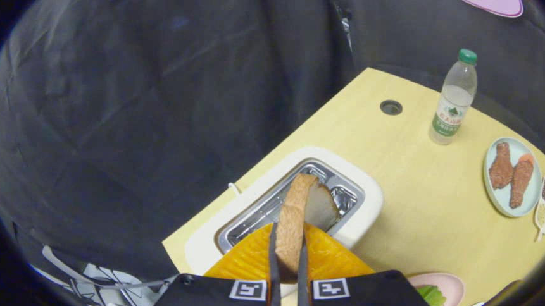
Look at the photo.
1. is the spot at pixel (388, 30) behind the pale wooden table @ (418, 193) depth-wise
yes
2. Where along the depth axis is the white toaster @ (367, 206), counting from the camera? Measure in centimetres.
16.3 centimetres, roughly.
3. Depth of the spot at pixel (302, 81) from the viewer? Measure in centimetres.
Roughly 64.0 centimetres.
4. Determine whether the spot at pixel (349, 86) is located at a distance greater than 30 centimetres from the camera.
yes
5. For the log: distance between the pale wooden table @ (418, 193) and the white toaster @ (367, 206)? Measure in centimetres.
Somewhere around 21.3 centimetres.
